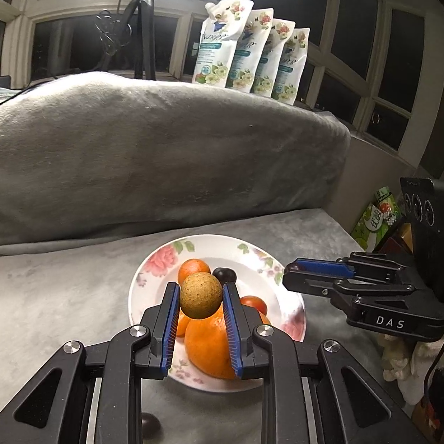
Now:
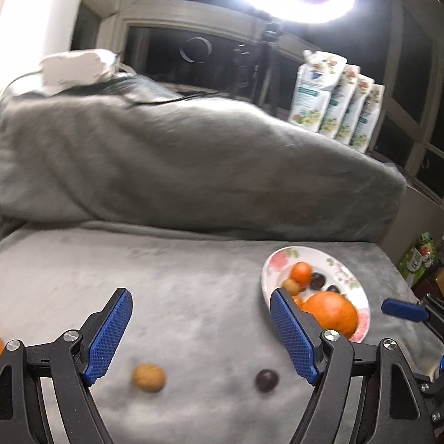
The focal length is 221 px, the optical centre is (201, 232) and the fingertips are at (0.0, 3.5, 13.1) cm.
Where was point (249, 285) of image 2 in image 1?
[125, 298]
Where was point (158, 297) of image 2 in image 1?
[26, 327]
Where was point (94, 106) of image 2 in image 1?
out of view
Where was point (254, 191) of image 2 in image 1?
[115, 177]
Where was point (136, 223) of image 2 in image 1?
[14, 242]
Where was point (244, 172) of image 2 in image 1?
[95, 158]
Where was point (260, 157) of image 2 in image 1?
[109, 132]
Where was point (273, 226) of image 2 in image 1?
[163, 213]
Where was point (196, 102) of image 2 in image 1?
[31, 92]
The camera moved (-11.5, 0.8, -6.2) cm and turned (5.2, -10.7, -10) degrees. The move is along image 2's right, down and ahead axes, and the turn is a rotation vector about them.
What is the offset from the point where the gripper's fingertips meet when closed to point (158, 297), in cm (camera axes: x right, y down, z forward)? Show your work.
Match in image 1: (26, 327)
Lens distortion: too large to triangulate
Estimated depth ≈ 24.6 cm
Right of the camera ≈ -5.0 cm
Down from the camera ≈ 7.6 cm
From the fingertips = (right, down, depth) − fingertips = (-5.0, 7.6, 24.6) − (0.0, 3.5, 13.1) = (-5.0, 4.1, 11.5) cm
Between the fingers? no
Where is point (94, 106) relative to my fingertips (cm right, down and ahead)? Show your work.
Match in image 1: out of view, so can't triangulate
Estimated depth ≈ 21.7 cm
Right of the camera ≈ -13.2 cm
Down from the camera ≈ -15.6 cm
From the fingertips = (right, down, depth) − fingertips = (-13.2, -15.6, 21.7) − (0.0, 3.5, 13.1) = (-13.2, -19.1, 8.6) cm
Between the fingers? no
